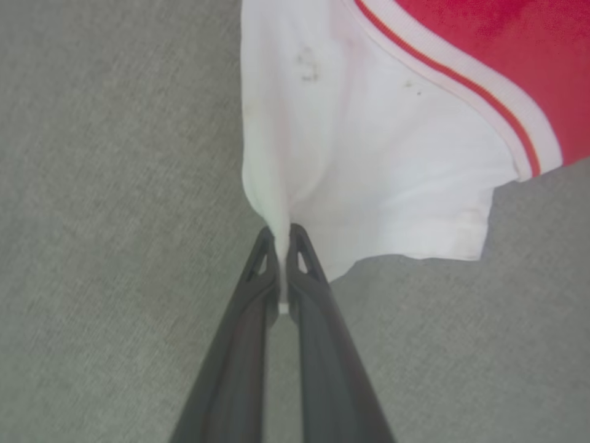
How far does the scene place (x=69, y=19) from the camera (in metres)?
0.139

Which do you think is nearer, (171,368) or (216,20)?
(216,20)

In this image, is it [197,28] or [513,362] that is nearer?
[197,28]

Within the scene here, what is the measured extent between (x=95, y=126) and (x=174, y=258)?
0.074 metres

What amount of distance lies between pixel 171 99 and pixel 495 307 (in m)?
0.187

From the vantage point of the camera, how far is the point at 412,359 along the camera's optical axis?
0.496 feet

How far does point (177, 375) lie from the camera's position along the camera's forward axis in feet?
0.505

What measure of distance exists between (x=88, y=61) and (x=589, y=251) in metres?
0.265

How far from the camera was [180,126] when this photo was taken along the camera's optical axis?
0.455ft

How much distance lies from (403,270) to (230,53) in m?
0.129

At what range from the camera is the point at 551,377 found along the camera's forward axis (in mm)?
159

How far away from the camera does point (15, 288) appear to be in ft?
0.506

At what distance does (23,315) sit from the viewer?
0.510 ft

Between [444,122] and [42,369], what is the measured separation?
0.240m

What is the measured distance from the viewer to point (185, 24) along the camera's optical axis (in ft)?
0.438

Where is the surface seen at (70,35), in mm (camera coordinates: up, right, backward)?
(91, -110, -139)

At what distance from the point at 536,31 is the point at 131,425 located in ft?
0.919

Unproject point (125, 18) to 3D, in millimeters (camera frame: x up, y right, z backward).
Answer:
(96, -80, -136)

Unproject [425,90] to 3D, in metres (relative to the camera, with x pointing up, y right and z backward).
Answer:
(0.058, 0.058, -0.130)

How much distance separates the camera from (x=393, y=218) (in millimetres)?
139
